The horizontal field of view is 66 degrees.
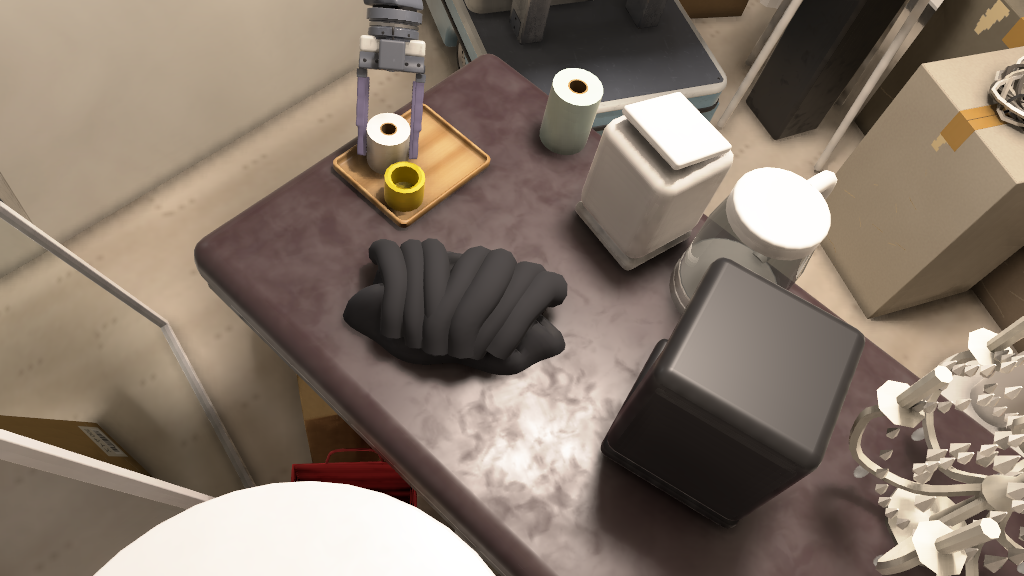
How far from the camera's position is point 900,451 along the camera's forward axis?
965mm

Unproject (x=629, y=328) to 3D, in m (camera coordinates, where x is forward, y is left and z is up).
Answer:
(0.997, -0.148, -0.051)

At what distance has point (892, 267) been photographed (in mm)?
1701

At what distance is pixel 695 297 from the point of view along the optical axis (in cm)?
77.7

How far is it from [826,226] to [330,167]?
24.62 inches

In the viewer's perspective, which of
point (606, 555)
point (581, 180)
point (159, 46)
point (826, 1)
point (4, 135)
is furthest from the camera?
point (826, 1)

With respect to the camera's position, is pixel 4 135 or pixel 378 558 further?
pixel 4 135

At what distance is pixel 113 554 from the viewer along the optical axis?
52.15 inches

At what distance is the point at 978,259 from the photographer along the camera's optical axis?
1701 millimetres

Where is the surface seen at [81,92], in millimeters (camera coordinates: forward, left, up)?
(1400, 763, 346)

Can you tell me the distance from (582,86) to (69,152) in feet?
3.274

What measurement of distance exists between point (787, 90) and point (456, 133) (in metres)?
1.172

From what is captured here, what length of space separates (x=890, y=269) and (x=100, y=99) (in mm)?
1620

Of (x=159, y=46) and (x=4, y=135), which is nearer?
(x=4, y=135)

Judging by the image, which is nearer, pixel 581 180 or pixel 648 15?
pixel 581 180

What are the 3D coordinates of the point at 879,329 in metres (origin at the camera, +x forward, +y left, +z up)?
(1.800, -0.837, -0.095)

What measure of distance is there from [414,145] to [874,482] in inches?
27.70

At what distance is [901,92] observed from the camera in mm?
1578

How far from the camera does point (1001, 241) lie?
64.79 inches

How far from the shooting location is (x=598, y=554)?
2.776 feet

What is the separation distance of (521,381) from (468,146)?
357 millimetres

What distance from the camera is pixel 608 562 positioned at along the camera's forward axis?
33.20 inches

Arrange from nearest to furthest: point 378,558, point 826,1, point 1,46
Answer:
point 378,558 → point 1,46 → point 826,1
